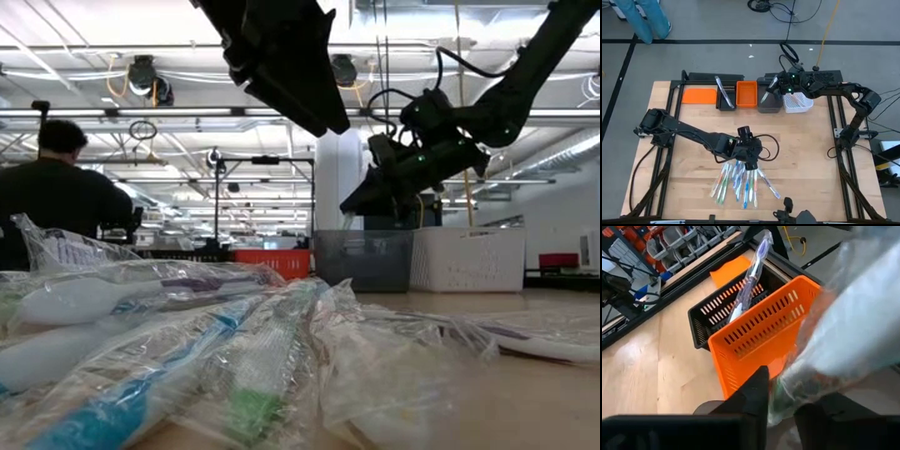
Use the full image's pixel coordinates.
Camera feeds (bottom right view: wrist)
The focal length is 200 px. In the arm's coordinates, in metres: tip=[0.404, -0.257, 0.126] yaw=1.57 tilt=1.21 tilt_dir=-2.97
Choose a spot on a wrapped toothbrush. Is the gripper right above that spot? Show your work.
Wrapped toothbrush: pixel (807, 372)
Where the gripper would land: (824, 445)
Gap right in the image ≈ 0.019 m, ignoring height (the point only appears left of the landing spot because of the viewpoint)
Gap up in the image ≈ -0.023 m, ignoring height (the point only appears above the landing spot because of the viewpoint)
Image right, in the arm's axes = (cos(yaw), sin(yaw)) = (cos(1.57), sin(1.57)) = (0.001, 1.000)
Image up, in the arm's axes = (-sin(yaw), cos(yaw)) = (-1.000, 0.001)
Move = gap right × image right + gap up × image up = 0.019 × (0.001, 1.000) + (-0.023) × (-1.000, 0.001) = (0.023, 0.019) m
Goal = tip + move = (0.404, -0.257) + (0.023, 0.019) = (0.427, -0.238) m
Distance to move = √(0.023² + 0.019²) = 0.030 m
Lined up (within 0.02 m)? 0.030 ≥ 0.02, so no
